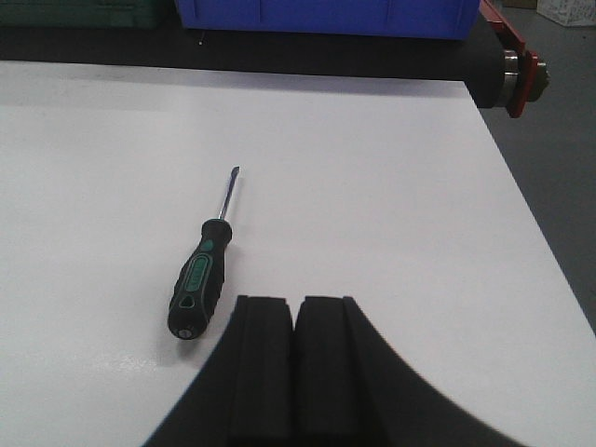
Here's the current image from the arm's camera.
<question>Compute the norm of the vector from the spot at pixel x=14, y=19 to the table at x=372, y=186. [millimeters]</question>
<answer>About 643 millimeters</answer>
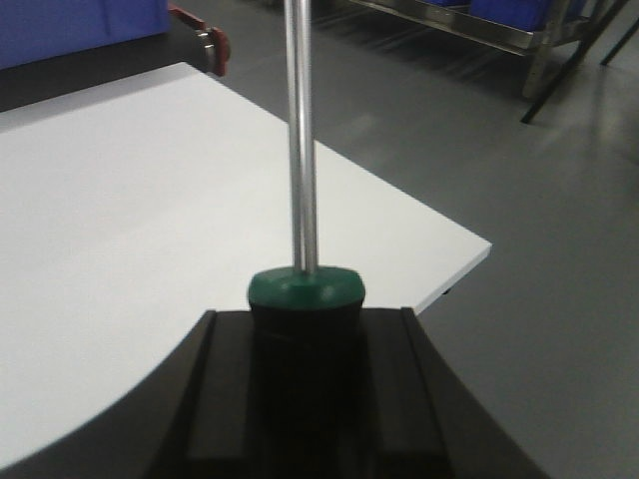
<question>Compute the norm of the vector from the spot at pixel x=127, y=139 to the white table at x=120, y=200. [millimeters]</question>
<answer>About 151 millimeters</answer>
